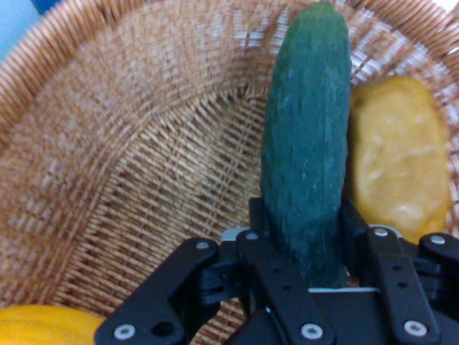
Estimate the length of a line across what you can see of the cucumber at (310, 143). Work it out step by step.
Actual size ≈ 3.3 cm
Opposite edges: (262, 142), (346, 145)
Apparent size = √((346 − 262)² + (145 − 142)²) = 84 px
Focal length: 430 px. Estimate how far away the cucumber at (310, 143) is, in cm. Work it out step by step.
Distance from the camera = focal length × actual size ÷ apparent size = 430 × 3.3 ÷ 84 = 16.9 cm
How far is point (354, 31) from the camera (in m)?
0.234
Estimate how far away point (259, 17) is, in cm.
23.2
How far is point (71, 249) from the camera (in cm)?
23.4
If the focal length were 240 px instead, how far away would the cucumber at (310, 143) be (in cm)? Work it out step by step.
Distance from the camera = focal length × actual size ÷ apparent size = 240 × 3.3 ÷ 84 = 9.4 cm
